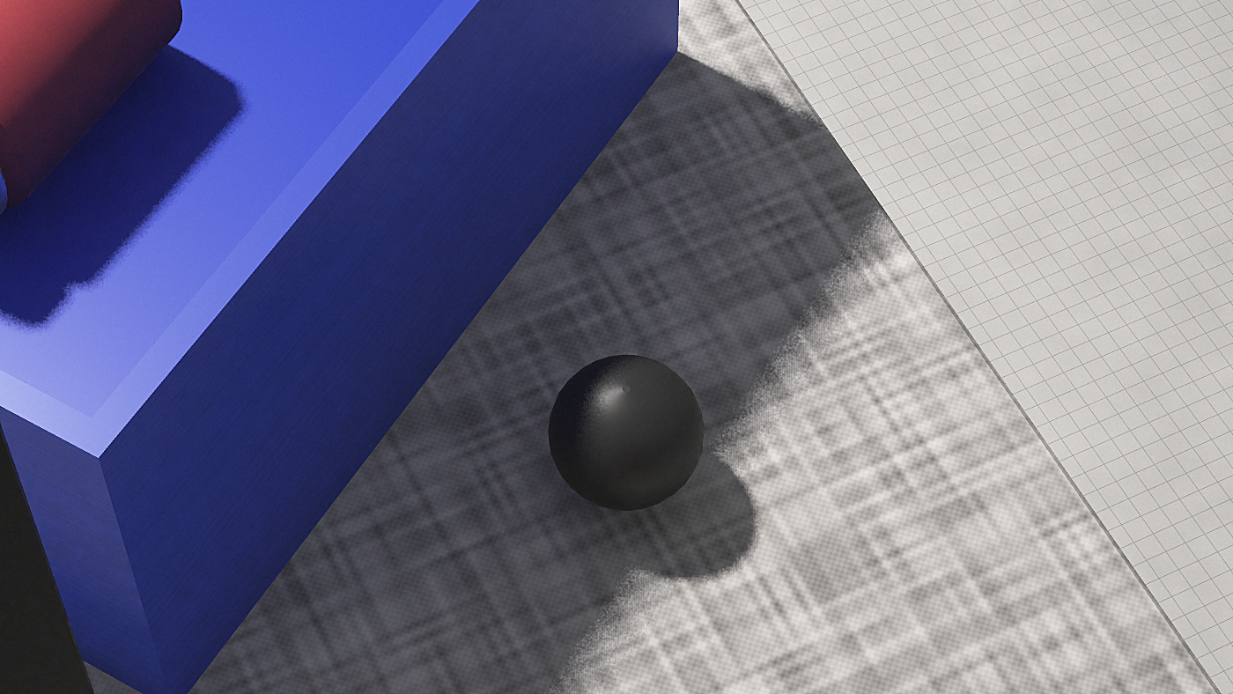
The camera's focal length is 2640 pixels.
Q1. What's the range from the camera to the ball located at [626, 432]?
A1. about 67.9 centimetres

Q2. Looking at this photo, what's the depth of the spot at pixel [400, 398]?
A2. about 72.2 centimetres

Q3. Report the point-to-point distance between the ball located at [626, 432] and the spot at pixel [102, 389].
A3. about 15.3 centimetres

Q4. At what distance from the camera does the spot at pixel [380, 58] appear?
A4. about 79.8 centimetres

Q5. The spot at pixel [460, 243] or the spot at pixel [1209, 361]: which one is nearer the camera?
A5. the spot at pixel [460, 243]

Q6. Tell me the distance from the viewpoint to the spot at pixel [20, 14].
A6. about 73.1 centimetres

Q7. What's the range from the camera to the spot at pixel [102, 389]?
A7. about 72.9 centimetres

